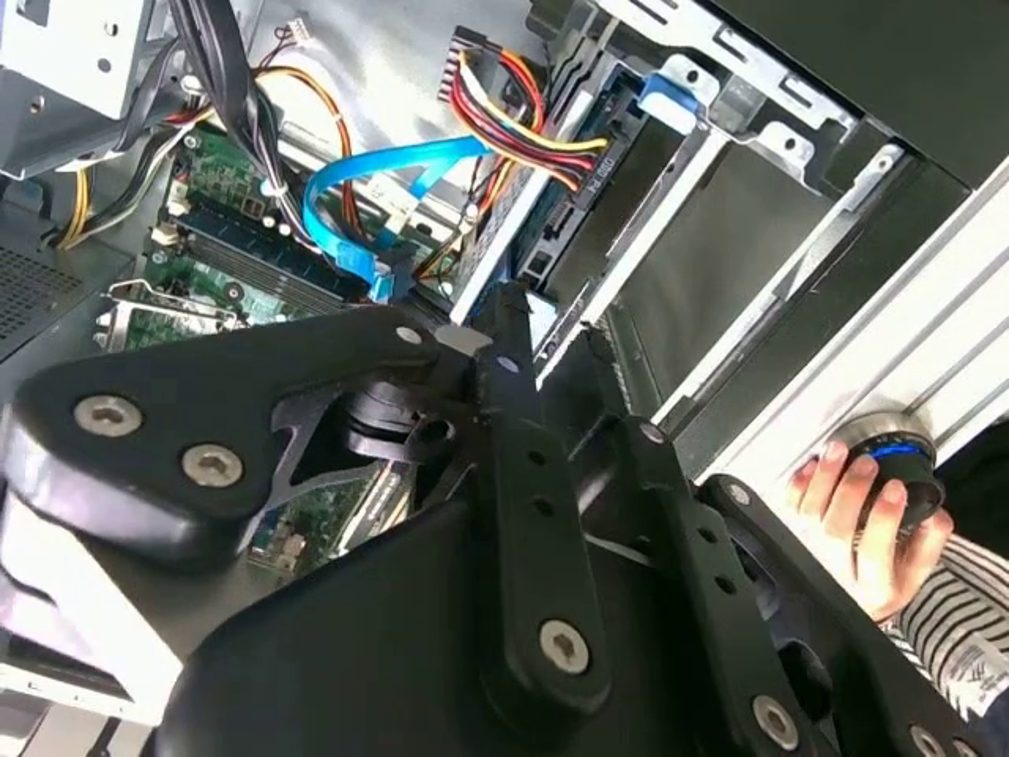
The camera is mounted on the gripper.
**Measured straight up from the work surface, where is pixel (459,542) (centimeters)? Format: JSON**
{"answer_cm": 29.0}

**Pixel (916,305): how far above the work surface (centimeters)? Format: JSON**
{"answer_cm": 0.0}

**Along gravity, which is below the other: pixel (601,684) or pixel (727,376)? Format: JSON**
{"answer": "pixel (727,376)"}

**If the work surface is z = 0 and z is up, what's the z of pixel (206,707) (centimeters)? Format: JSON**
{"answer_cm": 31.7}

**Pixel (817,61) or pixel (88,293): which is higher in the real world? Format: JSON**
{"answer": "pixel (817,61)"}

